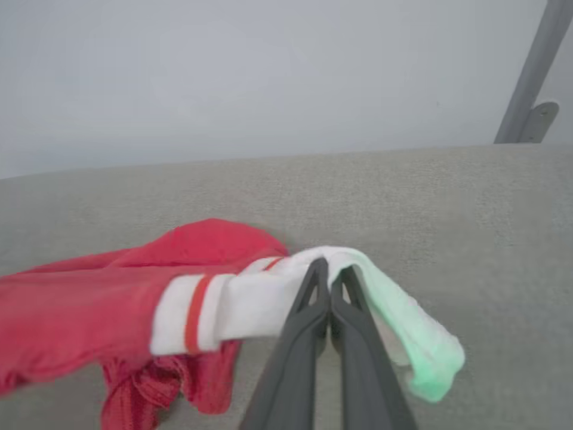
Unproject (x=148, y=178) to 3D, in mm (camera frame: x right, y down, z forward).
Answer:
(-169, -45, 382)

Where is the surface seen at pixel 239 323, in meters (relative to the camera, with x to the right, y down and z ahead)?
(-0.025, 0.059, 0.162)

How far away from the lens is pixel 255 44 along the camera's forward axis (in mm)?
375

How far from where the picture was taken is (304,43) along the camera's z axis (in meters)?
0.36

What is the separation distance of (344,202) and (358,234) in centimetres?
4.0

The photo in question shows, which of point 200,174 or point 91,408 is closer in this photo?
point 91,408

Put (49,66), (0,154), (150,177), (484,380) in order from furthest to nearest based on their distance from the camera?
(0,154), (49,66), (150,177), (484,380)

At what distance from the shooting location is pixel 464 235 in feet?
0.79

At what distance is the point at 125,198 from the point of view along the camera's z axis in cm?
37.4

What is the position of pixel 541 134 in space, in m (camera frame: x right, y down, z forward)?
(0.431, -0.137, 0.444)

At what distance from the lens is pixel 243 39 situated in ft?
1.22

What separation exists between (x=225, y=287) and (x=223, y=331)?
0.02m

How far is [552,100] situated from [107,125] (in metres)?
0.73

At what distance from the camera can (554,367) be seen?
17.8 cm

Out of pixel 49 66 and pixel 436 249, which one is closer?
pixel 436 249

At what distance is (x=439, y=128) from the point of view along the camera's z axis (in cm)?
43.2

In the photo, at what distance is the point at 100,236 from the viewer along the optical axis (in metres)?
0.35

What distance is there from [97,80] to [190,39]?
176 millimetres

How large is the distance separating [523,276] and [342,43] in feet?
1.05

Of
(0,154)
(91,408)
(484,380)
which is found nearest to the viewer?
(484,380)

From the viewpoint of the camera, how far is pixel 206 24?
362mm

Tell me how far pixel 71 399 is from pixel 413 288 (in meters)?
0.28

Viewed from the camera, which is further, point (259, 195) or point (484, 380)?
point (259, 195)
